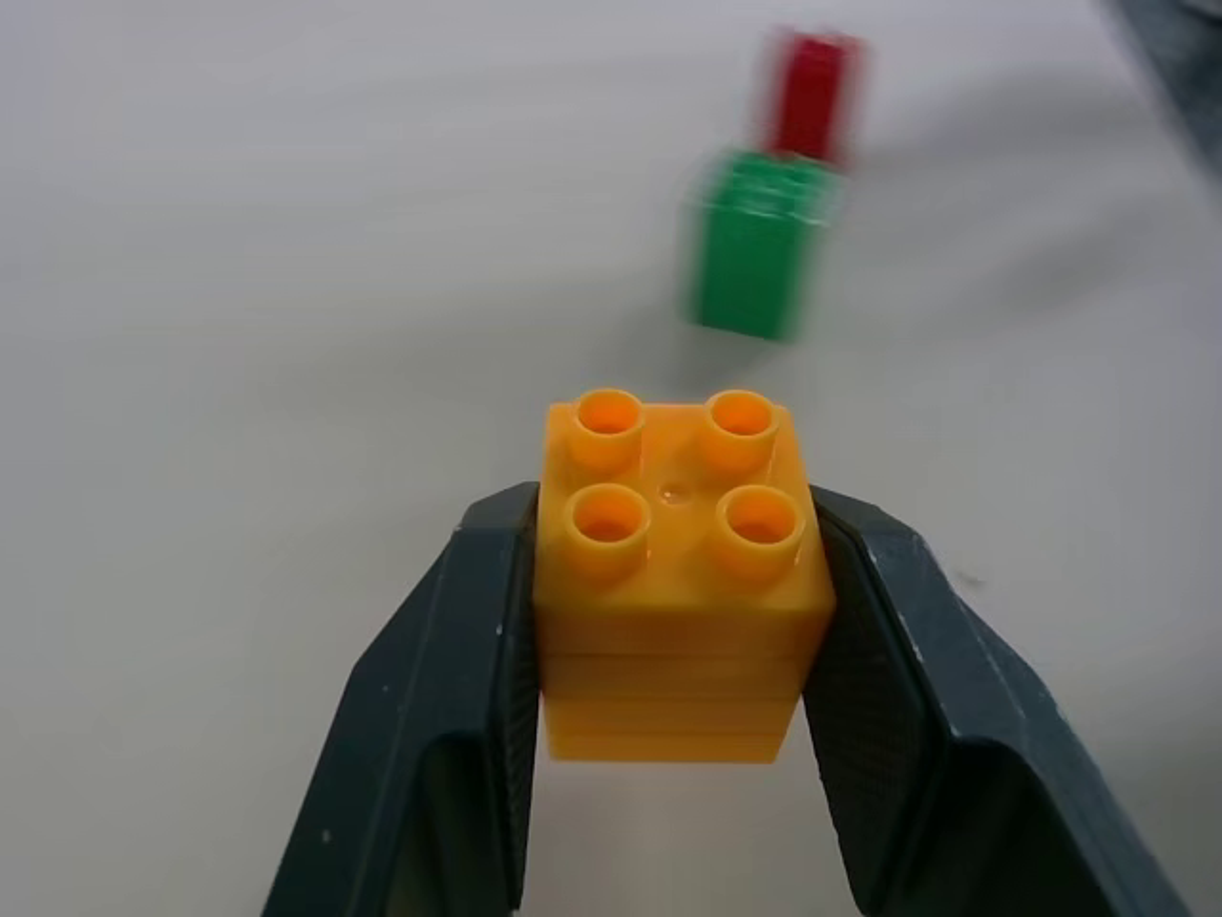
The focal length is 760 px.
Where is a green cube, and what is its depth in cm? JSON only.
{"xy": [766, 205], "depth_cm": 19.9}
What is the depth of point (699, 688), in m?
0.087
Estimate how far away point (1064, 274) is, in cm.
22.8
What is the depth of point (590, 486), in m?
0.081
